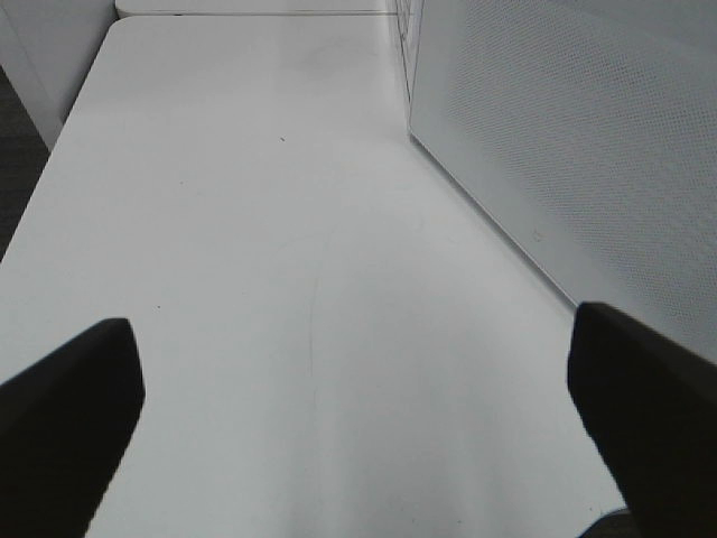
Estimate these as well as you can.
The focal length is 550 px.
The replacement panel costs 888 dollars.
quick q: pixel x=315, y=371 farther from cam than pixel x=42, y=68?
No
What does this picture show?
It shows a plain, pale surface with a finely textured grey panel on the right and dark gripper fingers at the lower edges.
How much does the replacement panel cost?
The replacement panel costs 888 dollars.
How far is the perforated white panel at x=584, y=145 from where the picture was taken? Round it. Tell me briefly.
Depth: 14 inches.
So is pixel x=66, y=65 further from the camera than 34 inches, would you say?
No
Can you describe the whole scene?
A smooth, pale grey-white surface with a few small dark specks and a faint thin line fills most of the view, and nothing is resting in the middle of it. A grey panel with a fine dotted texture stands along the right side, and a pale edge runs across the top. Two dark, blurry gripper fingers reach in from the lower left and lower right.
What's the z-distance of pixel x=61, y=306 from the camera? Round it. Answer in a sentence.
The depth is 17 inches.
